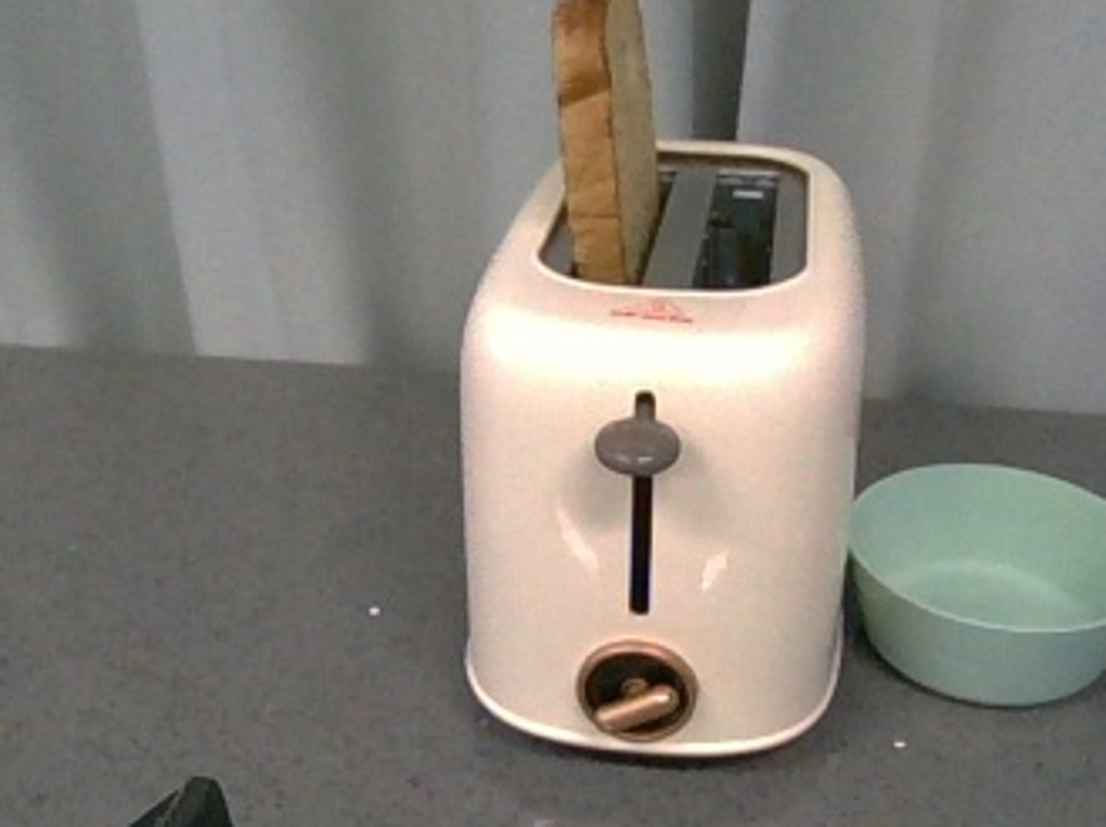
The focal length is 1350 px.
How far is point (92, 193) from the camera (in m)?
0.733
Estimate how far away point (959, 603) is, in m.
0.555
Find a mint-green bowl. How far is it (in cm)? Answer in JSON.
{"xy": [1010, 583], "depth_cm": 56.4}
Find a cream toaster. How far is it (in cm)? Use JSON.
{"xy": [657, 431], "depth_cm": 37.6}
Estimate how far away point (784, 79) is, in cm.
62.9
